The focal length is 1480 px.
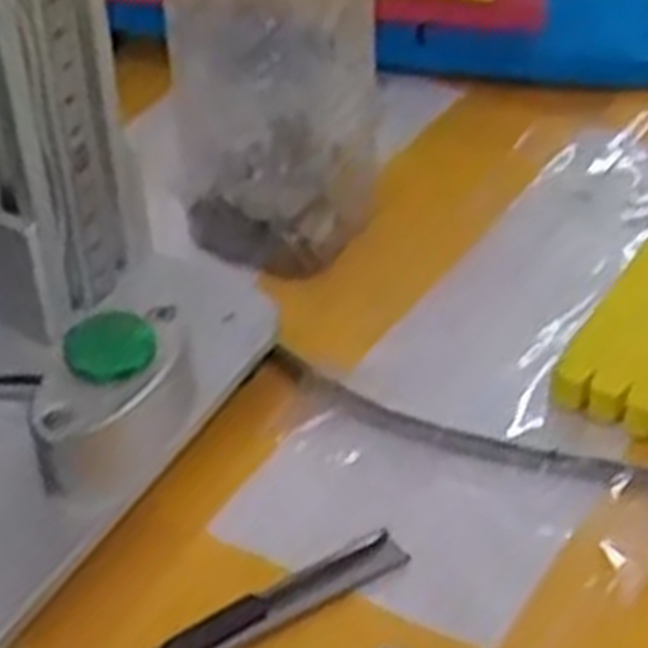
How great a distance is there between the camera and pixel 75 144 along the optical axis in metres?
0.415

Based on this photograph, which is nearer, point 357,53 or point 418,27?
point 357,53

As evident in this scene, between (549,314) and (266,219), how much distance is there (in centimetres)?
9.6

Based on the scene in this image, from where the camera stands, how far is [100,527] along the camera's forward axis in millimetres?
395

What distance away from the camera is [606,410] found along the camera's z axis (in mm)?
424

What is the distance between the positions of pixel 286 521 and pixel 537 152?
0.646 ft

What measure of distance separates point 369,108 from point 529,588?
17.6 cm

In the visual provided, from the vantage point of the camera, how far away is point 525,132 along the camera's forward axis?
544 millimetres

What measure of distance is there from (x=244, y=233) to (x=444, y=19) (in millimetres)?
138

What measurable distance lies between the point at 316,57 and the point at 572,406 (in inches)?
5.13

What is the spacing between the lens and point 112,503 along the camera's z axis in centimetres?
39.8

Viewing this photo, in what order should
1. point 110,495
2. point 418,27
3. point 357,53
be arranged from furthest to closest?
point 418,27 → point 357,53 → point 110,495

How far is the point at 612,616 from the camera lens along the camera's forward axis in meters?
0.378

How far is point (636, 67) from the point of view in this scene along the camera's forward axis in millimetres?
553

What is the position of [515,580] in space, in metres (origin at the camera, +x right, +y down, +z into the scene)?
(0.050, 0.067, 0.386)

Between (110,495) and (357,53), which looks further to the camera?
(357,53)

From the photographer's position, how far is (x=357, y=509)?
404 mm

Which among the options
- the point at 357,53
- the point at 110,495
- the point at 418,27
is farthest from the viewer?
the point at 418,27

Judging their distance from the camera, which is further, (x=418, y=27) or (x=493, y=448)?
(x=418, y=27)

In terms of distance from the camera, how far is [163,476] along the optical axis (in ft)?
1.357

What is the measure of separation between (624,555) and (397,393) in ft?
0.318

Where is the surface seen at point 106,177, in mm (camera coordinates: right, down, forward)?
(-62, -42, 431)

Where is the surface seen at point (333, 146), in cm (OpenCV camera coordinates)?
(0.3, -5.7, 47.5)
